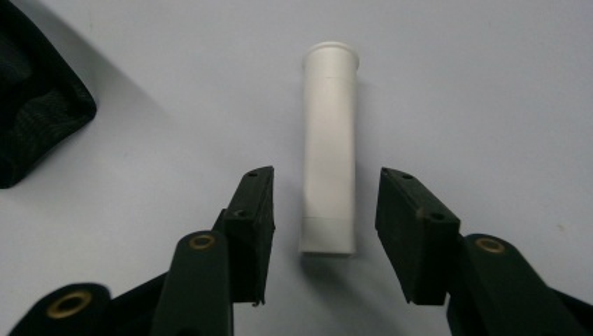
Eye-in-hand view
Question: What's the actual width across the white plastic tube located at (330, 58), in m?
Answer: Close to 0.019 metres.

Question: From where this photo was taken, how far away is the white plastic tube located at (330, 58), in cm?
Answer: The camera is 13.0 centimetres from the white plastic tube located at (330, 58).

